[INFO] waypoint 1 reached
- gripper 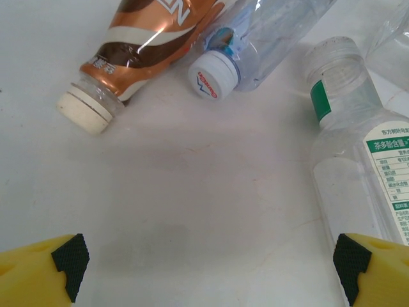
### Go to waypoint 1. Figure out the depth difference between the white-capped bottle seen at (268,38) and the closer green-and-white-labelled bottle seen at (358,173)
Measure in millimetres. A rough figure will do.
about 32mm

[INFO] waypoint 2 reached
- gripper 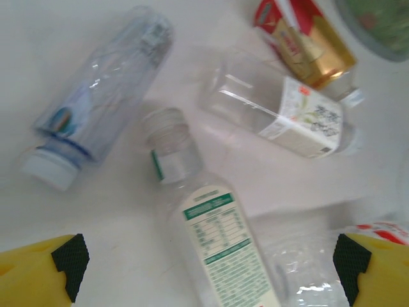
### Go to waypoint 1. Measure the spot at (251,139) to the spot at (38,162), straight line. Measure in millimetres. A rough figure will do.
about 150mm

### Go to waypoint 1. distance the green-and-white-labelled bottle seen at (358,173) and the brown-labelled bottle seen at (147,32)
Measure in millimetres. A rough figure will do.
about 150mm

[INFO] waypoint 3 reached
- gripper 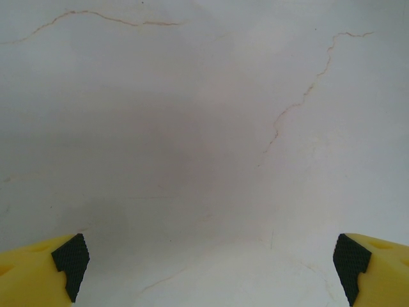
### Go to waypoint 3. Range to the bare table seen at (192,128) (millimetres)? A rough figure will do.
about 164mm

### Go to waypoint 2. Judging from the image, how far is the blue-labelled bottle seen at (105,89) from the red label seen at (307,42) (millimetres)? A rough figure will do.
about 247mm

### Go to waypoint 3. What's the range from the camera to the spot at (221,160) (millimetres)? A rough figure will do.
about 167mm

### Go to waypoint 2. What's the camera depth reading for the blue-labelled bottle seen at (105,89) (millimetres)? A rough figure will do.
about 198mm

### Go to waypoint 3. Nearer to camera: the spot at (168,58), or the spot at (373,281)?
the spot at (373,281)

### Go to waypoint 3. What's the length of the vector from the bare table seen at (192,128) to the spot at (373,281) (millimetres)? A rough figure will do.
about 121mm

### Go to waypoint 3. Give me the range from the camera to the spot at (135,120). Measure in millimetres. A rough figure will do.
about 150mm

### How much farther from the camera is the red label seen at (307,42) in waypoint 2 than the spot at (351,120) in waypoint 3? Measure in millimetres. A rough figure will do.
80mm

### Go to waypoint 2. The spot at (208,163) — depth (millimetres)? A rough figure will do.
about 260mm

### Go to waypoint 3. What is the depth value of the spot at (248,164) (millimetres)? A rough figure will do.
about 174mm

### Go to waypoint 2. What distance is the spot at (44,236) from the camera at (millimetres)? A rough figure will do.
about 188mm

